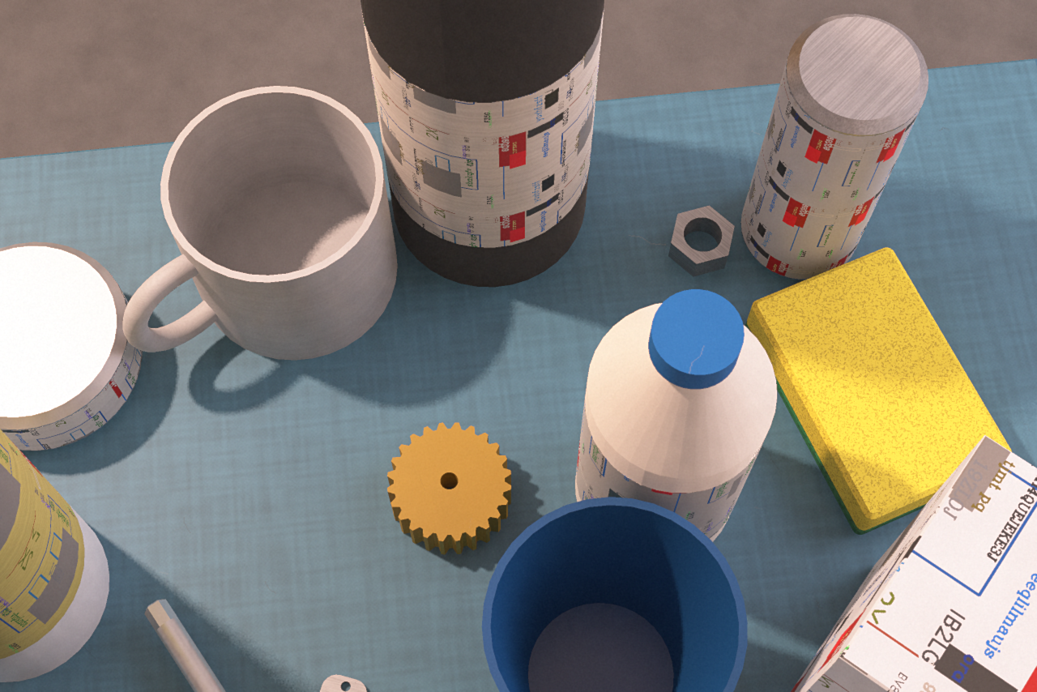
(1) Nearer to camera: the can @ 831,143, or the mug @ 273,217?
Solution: can
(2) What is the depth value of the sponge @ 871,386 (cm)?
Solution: 64
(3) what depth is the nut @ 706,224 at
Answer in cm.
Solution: 69
